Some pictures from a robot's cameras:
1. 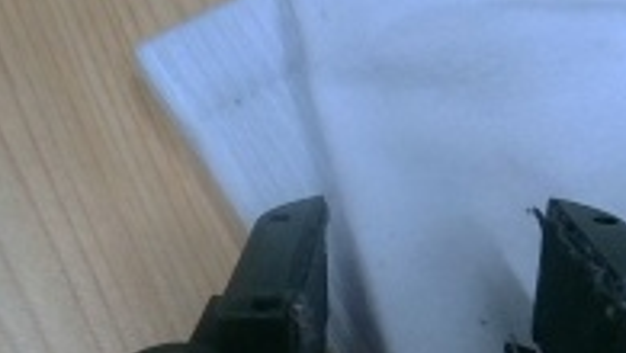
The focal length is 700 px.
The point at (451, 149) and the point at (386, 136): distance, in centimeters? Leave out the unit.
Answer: 1.1
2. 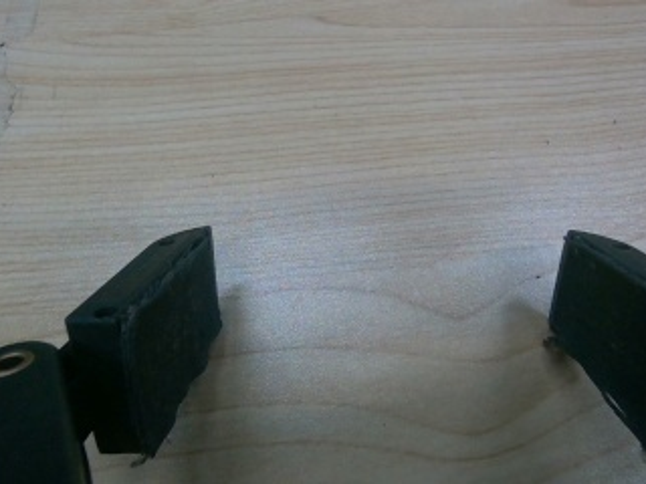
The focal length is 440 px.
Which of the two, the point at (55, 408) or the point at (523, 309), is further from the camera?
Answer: point at (523, 309)
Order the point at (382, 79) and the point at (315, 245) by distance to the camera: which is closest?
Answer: point at (315, 245)
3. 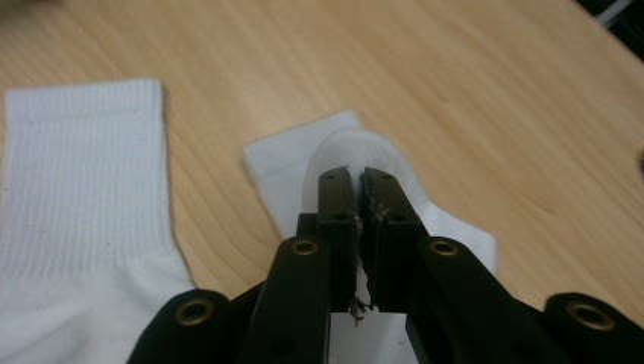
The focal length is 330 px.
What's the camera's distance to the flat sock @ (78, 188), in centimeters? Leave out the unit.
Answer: 15.8
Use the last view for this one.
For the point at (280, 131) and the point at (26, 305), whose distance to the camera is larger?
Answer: point at (280, 131)
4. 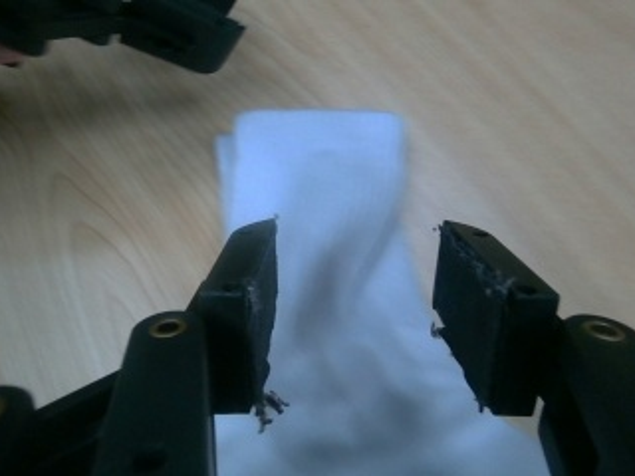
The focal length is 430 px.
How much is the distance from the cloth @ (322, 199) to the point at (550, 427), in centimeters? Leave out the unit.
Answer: 12.6
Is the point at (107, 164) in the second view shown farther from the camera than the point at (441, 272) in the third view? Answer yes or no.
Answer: Yes.
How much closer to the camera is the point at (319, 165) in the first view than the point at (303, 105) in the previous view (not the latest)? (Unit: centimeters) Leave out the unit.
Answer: 8.9
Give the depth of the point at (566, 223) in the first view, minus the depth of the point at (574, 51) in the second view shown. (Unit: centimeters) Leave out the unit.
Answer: -5.8
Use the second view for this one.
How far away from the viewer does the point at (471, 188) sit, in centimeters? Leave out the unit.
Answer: 12.7
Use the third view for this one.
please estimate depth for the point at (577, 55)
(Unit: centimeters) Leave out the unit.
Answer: 27.0
